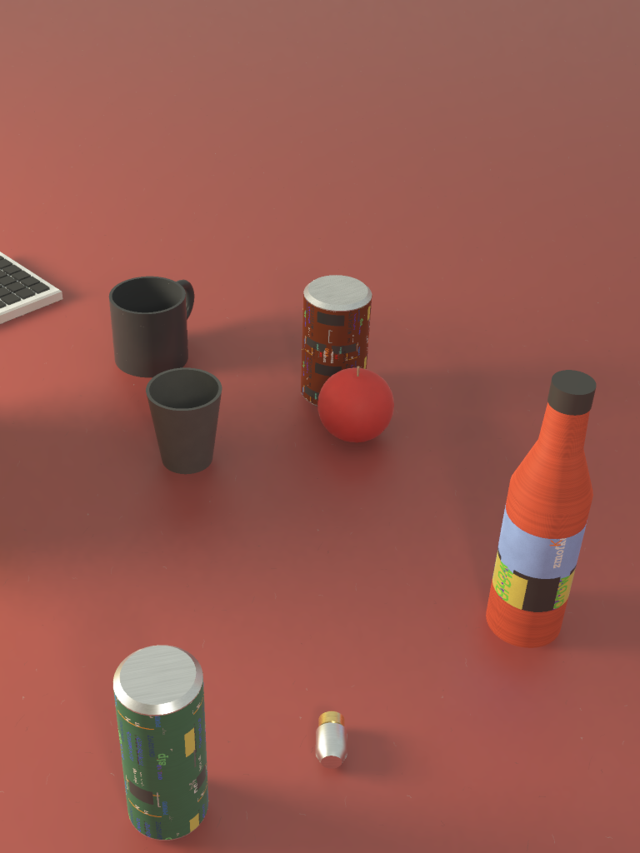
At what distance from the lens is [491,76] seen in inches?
75.89

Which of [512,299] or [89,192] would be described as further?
[89,192]

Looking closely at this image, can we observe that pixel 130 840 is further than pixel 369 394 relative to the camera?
No

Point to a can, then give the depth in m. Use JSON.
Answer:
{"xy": [333, 330], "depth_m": 1.032}

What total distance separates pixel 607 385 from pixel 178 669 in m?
0.662

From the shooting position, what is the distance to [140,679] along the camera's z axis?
0.638 m

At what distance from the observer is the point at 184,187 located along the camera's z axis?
4.937ft

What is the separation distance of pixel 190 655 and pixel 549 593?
0.970ft

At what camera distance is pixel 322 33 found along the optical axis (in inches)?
82.32

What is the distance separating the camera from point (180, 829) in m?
0.694

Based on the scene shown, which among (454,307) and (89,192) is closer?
(454,307)

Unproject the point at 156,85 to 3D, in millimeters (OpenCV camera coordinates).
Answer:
(-276, -576, 1828)

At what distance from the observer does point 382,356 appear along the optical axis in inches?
46.33

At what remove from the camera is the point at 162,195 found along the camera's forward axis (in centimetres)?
148.3

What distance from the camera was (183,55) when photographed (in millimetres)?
1958

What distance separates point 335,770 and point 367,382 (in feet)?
1.273

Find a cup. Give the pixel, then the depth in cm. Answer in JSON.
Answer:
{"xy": [185, 426], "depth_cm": 96.1}

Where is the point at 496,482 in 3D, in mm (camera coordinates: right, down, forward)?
(164, 52, 1009)

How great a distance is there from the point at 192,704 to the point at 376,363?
59.4cm
